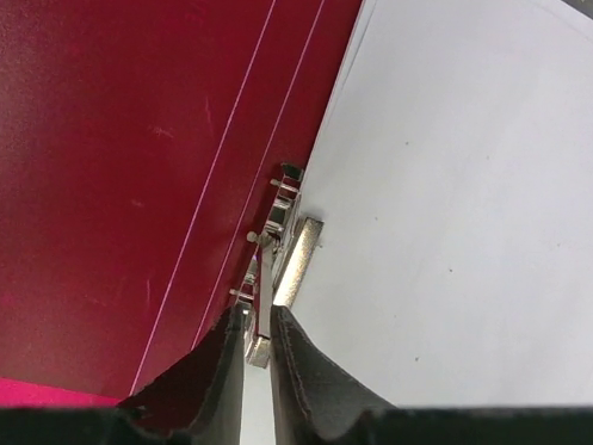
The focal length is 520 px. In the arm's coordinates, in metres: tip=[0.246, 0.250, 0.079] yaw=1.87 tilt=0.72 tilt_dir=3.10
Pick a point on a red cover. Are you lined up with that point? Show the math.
Red cover: pixel (34, 124)
Where the gripper would land, going straight down: (211, 265)
Gap right in the image ≈ -0.064 m
Gap up in the image ≈ 0.057 m
Image right, in the arm's axes = (cos(yaw), sin(yaw)) = (cos(1.87), sin(1.87)) = (-0.295, 0.956)
Image up, in the arm's axes = (-sin(yaw), cos(yaw)) = (-0.956, -0.295)
Move = gap right * image right + gap up * image up = -0.064 * (-0.295, 0.956) + 0.057 * (-0.956, -0.295) = (-0.036, -0.078) m
New position = tip + move = (0.246, 0.250) + (-0.036, -0.078) = (0.210, 0.172) m
Distance to move = sqrt((-0.036)^2 + (-0.078)^2) = 0.086 m
Lined up (within 0.02 m)? 0.086 >= 0.02, so no
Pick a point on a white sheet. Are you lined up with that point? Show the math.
White sheet: pixel (522, 148)
Where the gripper would land, going straight down: (211, 265)
Gap right in the image ≈ 0.150 m
Gap up in the image ≈ 0.047 m
Image right, in the arm's axes = (cos(yaw), sin(yaw)) = (cos(1.87), sin(1.87)) = (-0.295, 0.956)
Image up, in the arm's axes = (-sin(yaw), cos(yaw)) = (-0.956, -0.295)
Move = gap right * image right + gap up * image up = 0.150 * (-0.295, 0.956) + 0.047 * (-0.956, -0.295) = (-0.089, 0.130) m
New position = tip + move = (0.246, 0.250) + (-0.089, 0.130) = (0.157, 0.380) m
Distance to move = sqrt((-0.089)^2 + 0.130^2) = 0.158 m
Lined up (within 0.02 m)? 0.158 >= 0.02, so no
